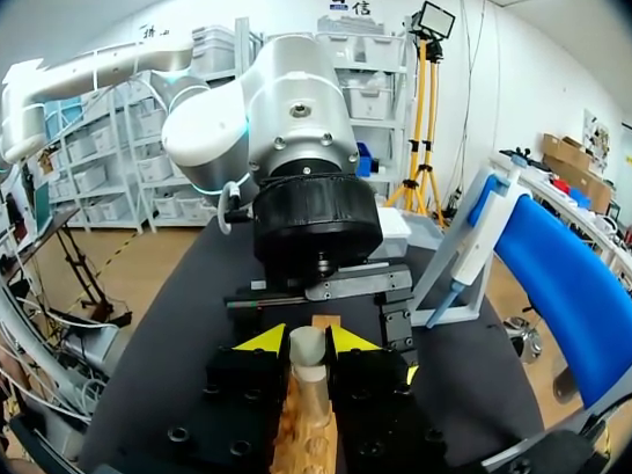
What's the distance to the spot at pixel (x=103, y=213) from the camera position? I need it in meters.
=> 2.107 meters.
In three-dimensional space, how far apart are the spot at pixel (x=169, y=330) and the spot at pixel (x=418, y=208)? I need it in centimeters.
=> 186.5 centimeters.
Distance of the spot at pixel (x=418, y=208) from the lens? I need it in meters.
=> 1.824 meters.
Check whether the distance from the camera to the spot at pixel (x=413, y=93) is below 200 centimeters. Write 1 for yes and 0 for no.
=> 1
